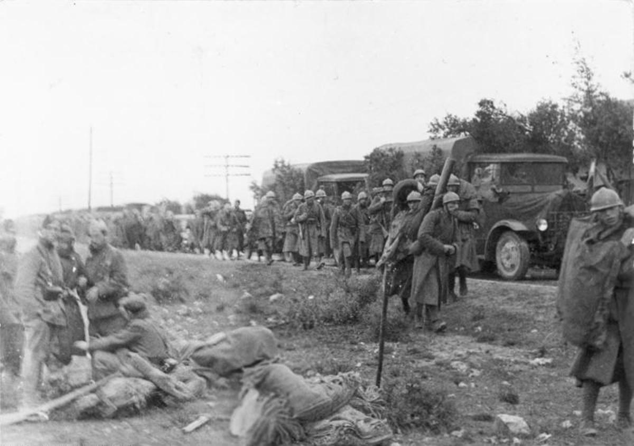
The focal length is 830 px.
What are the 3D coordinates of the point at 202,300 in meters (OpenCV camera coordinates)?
(-1.17, 0.79, 8.48)

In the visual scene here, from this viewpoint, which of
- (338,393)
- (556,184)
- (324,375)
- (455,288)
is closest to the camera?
(338,393)

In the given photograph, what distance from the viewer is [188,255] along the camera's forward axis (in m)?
14.3

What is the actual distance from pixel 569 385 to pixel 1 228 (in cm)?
499

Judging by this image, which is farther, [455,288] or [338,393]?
[455,288]

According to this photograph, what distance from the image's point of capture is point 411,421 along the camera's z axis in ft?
19.5

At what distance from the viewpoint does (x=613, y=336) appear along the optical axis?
5.65 meters

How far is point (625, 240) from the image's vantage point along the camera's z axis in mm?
5676

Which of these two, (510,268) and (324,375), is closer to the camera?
(324,375)

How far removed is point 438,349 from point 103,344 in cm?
344

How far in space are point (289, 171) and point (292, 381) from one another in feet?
23.2

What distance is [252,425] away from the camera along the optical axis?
15.8 ft

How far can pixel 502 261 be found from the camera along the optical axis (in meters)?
12.5

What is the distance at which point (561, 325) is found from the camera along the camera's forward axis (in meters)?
5.77

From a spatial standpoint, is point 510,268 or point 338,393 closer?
point 338,393

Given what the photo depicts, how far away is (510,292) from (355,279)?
77.1 inches

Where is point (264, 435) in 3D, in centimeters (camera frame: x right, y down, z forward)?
(-31, 124, 488)

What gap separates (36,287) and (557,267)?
26.8 feet

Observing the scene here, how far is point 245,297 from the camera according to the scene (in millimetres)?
8484

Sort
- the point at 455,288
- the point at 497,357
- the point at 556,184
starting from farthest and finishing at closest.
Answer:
the point at 556,184 → the point at 455,288 → the point at 497,357

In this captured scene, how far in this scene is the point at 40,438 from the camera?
18.9ft

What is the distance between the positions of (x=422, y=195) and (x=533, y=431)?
438 cm

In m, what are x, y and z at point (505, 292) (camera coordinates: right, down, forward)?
(2.38, 0.88, 10.52)
